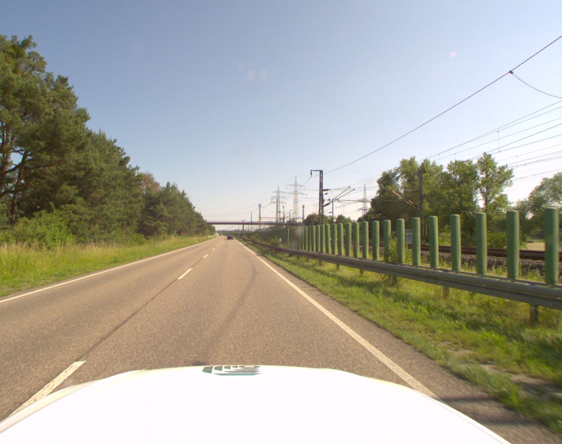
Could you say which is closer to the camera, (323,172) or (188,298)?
(188,298)

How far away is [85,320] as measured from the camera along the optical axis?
591cm

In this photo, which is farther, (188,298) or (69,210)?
(69,210)

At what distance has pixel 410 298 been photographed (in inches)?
318

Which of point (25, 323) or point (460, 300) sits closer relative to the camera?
point (25, 323)

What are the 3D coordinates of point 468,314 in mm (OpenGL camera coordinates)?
(3395, -1697, -7103)

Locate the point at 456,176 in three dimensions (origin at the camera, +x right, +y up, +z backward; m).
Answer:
(28.97, 7.49, -65.52)

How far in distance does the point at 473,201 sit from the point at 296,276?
54.4 metres

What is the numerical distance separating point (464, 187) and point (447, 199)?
21.6 feet

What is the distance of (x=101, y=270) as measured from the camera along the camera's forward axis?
15.0 meters

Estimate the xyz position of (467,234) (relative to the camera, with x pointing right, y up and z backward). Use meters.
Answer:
(28.97, -2.13, -61.37)

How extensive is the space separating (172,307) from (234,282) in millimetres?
4067

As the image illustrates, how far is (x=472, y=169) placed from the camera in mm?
60980

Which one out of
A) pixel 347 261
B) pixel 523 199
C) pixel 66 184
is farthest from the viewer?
pixel 523 199

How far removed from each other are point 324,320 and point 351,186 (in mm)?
46134

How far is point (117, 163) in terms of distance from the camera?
35411mm

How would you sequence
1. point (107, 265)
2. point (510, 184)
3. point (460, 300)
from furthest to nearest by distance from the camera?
point (510, 184), point (107, 265), point (460, 300)

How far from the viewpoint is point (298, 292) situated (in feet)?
30.5

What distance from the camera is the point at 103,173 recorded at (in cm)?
2769

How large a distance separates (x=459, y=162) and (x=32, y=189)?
202 feet

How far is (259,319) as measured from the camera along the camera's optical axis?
6.30m

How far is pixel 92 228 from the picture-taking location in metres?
27.0

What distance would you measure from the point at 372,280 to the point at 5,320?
9.46 metres
